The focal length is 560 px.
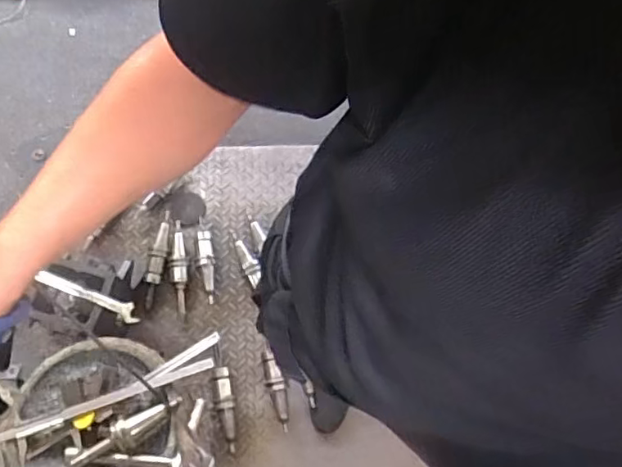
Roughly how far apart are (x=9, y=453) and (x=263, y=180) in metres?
0.841

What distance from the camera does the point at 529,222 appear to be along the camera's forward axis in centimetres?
24.6

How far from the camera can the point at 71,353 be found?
3.282 ft

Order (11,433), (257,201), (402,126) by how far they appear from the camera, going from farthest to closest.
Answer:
(257,201)
(11,433)
(402,126)

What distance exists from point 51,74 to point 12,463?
4.478 ft

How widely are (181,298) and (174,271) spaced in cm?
6.8

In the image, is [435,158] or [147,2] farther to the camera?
[147,2]

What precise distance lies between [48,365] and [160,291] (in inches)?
15.81

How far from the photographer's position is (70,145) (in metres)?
0.395

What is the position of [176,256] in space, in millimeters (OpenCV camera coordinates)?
(-334, 56, 1382)

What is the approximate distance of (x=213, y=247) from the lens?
4.632 ft

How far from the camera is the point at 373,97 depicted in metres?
0.250

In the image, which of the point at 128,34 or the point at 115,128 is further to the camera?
the point at 128,34

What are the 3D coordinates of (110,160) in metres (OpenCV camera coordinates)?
(-0.144, -0.052, 0.396)

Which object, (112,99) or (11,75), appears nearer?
(112,99)

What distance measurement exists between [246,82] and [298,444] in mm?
1124

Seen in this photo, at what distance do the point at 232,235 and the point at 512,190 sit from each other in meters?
1.218

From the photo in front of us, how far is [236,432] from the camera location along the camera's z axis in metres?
1.279

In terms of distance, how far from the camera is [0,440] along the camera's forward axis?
0.940 m

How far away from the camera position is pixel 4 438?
3.076 ft

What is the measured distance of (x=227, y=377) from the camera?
4.279ft

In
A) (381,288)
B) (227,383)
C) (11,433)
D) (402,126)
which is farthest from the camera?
(227,383)

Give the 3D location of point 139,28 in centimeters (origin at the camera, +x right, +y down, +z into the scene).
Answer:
(-60.1, -71.9, 194.6)
